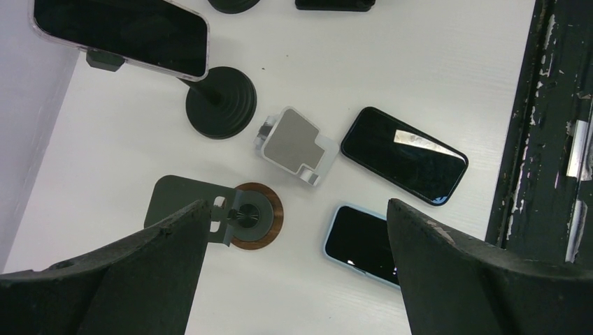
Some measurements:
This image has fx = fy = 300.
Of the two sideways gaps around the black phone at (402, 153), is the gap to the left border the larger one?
yes

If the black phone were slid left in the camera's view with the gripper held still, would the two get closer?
yes

